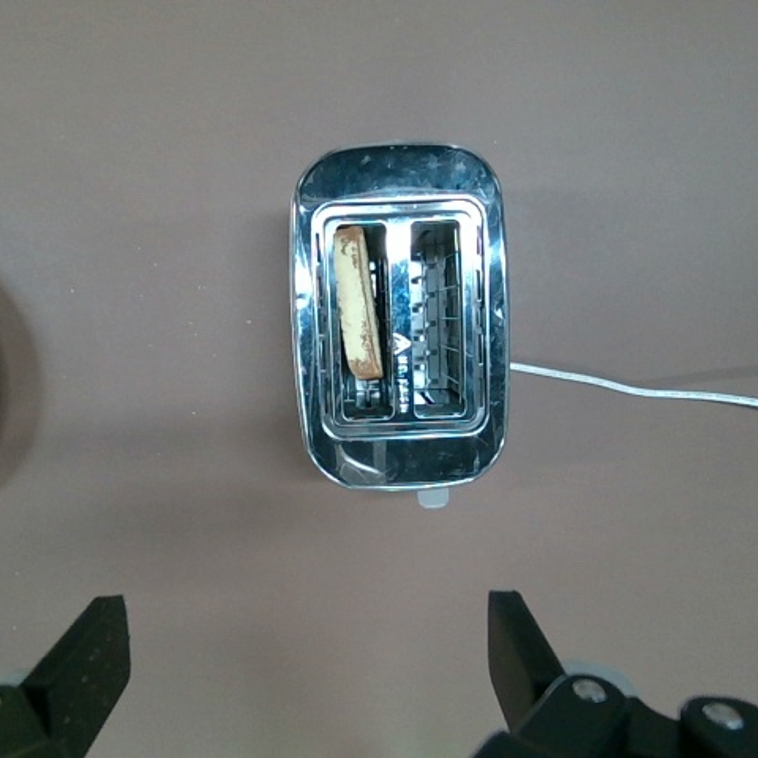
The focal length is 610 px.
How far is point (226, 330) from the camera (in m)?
0.616
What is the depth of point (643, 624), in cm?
64.4
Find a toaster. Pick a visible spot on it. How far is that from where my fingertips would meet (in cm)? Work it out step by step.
Where the fingertips would meet: at (309, 604), depth ≈ 16.4 cm
Toaster: at (392, 457), depth ≈ 44.9 cm
Forward = object depth - fingertip depth = 44.9 - 16.4 = 28.5 cm
Right of the fingertips ≈ 4.2 cm
Down from the fingertips ≈ -0.4 cm
Total distance = √(forward² + right² + down²) = √(28.5² + 4.2² + (-0.4)²) = 28.8 cm
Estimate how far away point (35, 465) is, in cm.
63.7
